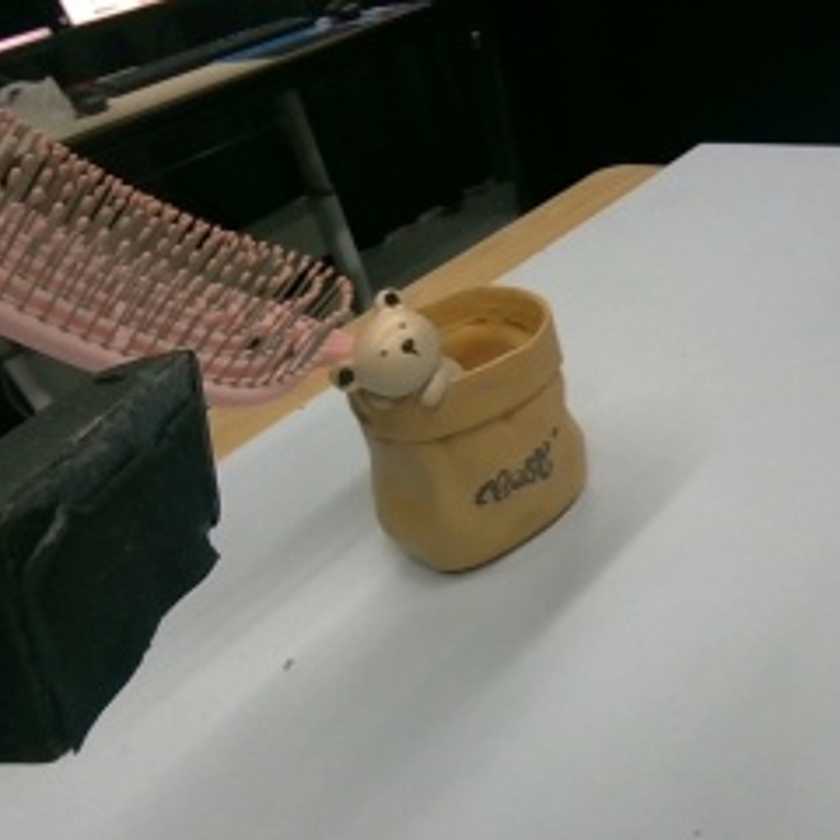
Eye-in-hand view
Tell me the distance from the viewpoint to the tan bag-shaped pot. 10.1 inches
